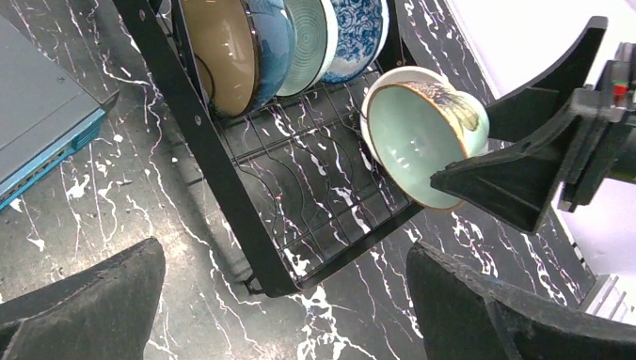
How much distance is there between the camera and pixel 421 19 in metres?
0.655

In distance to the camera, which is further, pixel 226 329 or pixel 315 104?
pixel 315 104

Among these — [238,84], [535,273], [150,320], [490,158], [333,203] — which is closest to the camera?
[150,320]

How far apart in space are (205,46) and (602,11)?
0.610 m

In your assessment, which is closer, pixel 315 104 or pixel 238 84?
pixel 238 84

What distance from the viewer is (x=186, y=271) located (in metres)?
0.325

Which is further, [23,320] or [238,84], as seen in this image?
[238,84]

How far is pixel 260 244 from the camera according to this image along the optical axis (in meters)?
0.308

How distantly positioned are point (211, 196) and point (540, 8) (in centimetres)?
62.8

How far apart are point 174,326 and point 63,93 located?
19.0 centimetres

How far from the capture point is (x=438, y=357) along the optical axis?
11.8cm

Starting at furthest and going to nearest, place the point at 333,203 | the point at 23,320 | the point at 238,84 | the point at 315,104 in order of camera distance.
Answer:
the point at 315,104 > the point at 333,203 > the point at 238,84 > the point at 23,320

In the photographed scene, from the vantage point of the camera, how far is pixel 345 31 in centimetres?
44.3

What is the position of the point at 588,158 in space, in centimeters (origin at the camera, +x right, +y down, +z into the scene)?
(16.2, -1.3, 25.3)

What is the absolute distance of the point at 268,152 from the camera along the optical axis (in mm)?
386

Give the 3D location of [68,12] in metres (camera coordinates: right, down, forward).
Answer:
(-0.214, -0.144, 0.339)

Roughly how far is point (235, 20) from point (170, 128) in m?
0.121

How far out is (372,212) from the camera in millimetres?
463

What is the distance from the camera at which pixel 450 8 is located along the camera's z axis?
721 millimetres

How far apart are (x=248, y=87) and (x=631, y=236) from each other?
70.8 cm

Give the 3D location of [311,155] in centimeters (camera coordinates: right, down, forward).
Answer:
(-0.7, -2.6, 44.1)

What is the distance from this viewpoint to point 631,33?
0.617 m

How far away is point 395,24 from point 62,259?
409mm
